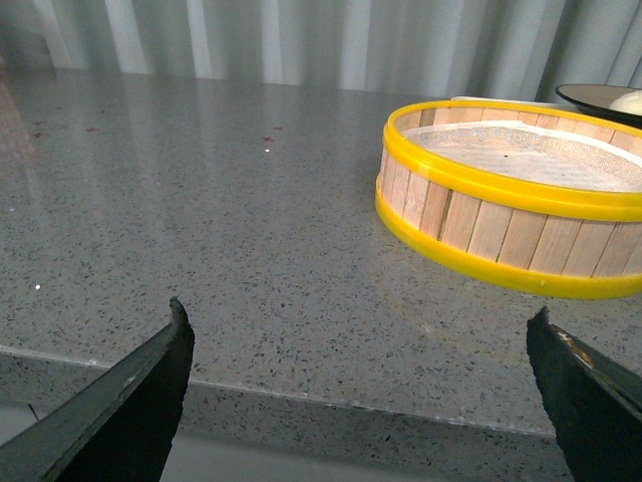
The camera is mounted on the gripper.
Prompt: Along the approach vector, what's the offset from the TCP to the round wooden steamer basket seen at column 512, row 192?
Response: In the pointing direction, the distance still to close between the jaws and the round wooden steamer basket seen at column 512, row 192 is 12.3 centimetres.

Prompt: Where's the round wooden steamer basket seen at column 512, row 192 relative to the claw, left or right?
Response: The round wooden steamer basket seen at column 512, row 192 lies to the gripper's right.

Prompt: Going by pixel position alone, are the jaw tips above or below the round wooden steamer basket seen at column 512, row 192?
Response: The jaw tips appear below the round wooden steamer basket seen at column 512, row 192 in the photo.

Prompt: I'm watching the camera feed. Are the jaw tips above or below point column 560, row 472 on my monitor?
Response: In the frame, the jaw tips are above point column 560, row 472.

